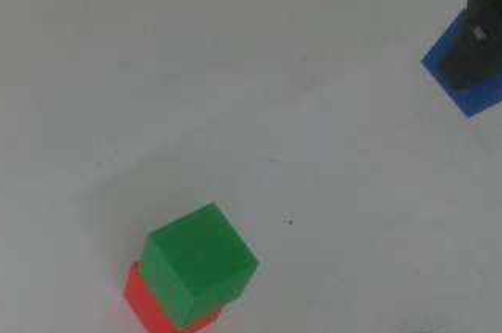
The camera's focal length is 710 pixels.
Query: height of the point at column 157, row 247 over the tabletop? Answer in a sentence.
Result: Its height is 9.5 cm.
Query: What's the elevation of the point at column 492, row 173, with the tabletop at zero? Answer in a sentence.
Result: Its height is 0.0 cm.
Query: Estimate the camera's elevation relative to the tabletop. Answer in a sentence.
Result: The camera is at 46.6 cm.
